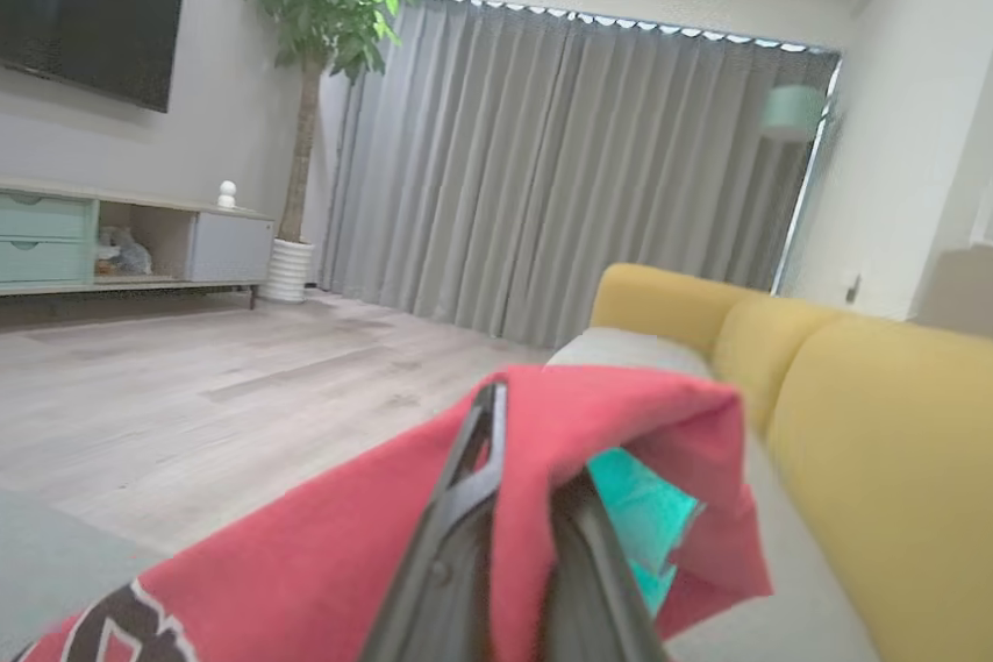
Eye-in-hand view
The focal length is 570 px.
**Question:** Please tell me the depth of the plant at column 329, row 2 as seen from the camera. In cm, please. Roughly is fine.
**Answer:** Maybe 288 cm.

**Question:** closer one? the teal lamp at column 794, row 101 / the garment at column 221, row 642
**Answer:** The garment, by the look of it.

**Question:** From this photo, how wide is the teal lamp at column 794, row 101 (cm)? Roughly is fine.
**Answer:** Around 26 cm across.

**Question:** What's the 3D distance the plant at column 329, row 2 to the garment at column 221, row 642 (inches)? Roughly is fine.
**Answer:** Looks like 135 in.

